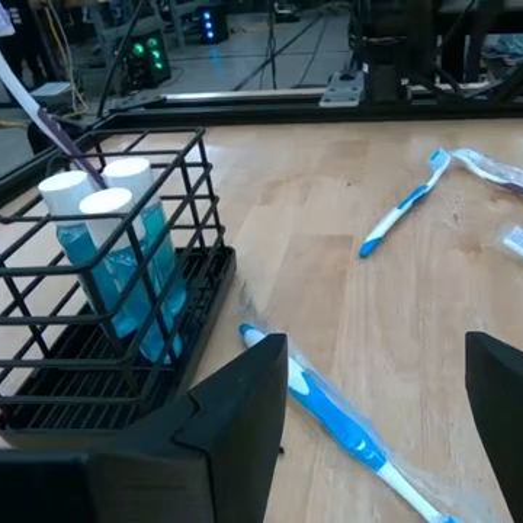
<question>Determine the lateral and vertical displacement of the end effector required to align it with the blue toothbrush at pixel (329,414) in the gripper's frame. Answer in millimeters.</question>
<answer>To center the blue toothbrush at pixel (329,414) on the tool axis, the gripper moves 11 millimeters to the left and 81 millimeters down.</answer>
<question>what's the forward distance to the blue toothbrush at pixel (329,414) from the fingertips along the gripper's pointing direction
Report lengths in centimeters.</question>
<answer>The axial distance from the jaws to the blue toothbrush at pixel (329,414) is 8.1 centimeters.</answer>
